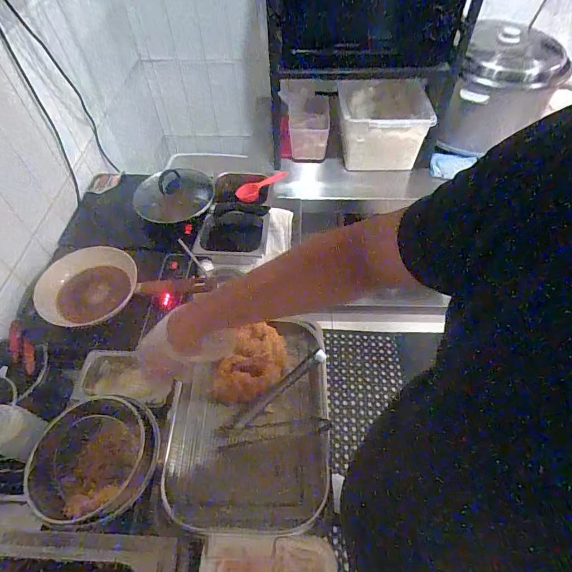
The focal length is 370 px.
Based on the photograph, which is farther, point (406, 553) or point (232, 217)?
point (232, 217)

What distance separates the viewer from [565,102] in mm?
1365

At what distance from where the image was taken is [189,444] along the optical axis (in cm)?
67.9

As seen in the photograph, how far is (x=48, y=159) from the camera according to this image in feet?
3.159

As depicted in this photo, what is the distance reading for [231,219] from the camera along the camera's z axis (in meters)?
0.974

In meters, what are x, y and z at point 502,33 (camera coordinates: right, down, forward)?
(0.604, -0.705, 1.022)

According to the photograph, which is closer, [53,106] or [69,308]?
[69,308]

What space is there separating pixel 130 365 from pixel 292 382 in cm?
33.6

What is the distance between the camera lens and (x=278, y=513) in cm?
60.8

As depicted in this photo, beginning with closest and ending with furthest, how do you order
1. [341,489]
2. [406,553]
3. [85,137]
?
[406,553], [341,489], [85,137]

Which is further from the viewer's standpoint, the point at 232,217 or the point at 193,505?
the point at 232,217

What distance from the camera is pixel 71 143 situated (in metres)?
1.047

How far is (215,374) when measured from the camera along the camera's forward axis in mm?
708

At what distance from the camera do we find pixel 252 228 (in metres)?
0.998

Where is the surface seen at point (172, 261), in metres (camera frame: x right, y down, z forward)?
(-0.280, -0.061, 0.903)

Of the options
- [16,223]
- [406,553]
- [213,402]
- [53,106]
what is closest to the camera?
[406,553]

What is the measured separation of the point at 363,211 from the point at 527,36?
74.4 centimetres

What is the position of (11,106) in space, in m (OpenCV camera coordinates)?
(-0.618, -0.404, 0.825)

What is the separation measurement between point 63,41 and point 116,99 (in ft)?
1.716

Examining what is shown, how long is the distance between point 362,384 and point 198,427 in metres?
0.327

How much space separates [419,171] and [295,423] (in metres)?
0.893

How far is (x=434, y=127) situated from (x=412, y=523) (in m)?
0.982

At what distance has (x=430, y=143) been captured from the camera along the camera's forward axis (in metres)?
1.101
